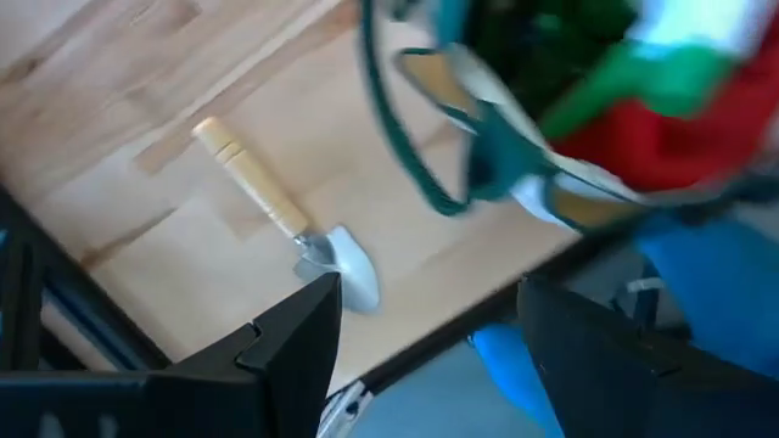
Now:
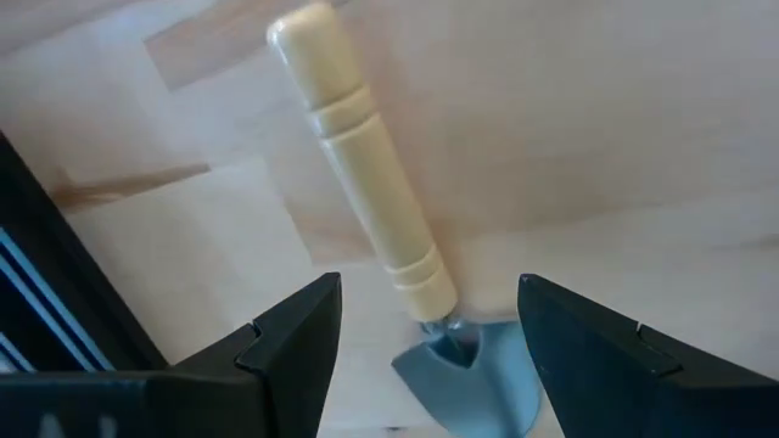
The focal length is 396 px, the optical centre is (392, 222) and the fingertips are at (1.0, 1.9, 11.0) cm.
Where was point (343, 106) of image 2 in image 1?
[228, 148]
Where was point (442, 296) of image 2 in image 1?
[298, 221]
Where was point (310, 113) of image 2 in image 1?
[217, 155]
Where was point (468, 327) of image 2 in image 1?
[321, 237]
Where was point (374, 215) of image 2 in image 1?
[259, 194]
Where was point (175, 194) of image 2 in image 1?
[158, 230]
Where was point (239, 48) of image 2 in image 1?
[181, 146]
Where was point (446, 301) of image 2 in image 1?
[300, 223]
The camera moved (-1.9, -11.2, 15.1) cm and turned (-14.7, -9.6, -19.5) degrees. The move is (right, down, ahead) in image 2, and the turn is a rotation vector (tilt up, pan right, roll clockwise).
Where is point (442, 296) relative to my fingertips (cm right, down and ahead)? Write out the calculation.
Match in image 1: (298, 221)
Lens distortion: small
With the camera's turn undone = (298, 221) rotated by (14.7, 9.6, 19.5) degrees = (386, 99)
Shift in y = 99 − 296 = -197 px
Pixels from centre = 99 − 222 = -123 px
Depth = (focal length × move down − pixels from centre × move ahead) / shift = (396 × (-11.2) − (-123) × 15.1) / (-197) = (-4435.2 − (-1857.3)) / (-197) = -2577.9 / (-197) = 13.1 cm
Right of the camera = (x − centre x) × depth / focal length = (442 − 392) × 13.1 / 396 = 1.7 cm
Down from the camera = (y − centre y) × depth / focal length = (296 − 222) × 13.1 / 396 = 2.4 cm
Offset = (right, down, depth) − fingertips = (1.7, 2.4, 13.1) − (1.0, 1.9, 11.0) = (0.7, 0.5, 2.1) cm
Would closing now pinch that exact spot? no
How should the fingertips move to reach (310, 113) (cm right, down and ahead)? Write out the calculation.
Match in image 1: (217, 155)
Lens distortion: small
With the camera's turn undone = (217, 155) rotated by (14.7, 9.6, 19.5) degrees = (328, 4)
Shift in y = 4 − 113 = -109 px
Pixels from centre = 4 − 222 = -218 px
Depth = (focal length × move down − pixels from centre × move ahead) / shift = (396 × (-11.2) − (-218) × 15.1) / (-109) = (-4435.2 − (-3291.8)) / (-109) = -1143.4 / (-109) = 10.5 cm
Right of the camera = (x − centre x) × depth / focal length = (310 − 392) × 10.5 / 396 = -2.2 cm
Down from the camera = (y − centre y) × depth / focal length = (113 − 222) × 10.5 / 396 = -2.9 cm
Offset = (right, down, depth) − fingertips = (-2.2, -2.9, 10.5) − (1.0, 1.9, 11.0) = (-3.2, -4.8, -0.5) cm
Would closing now pinch that exact spot? no
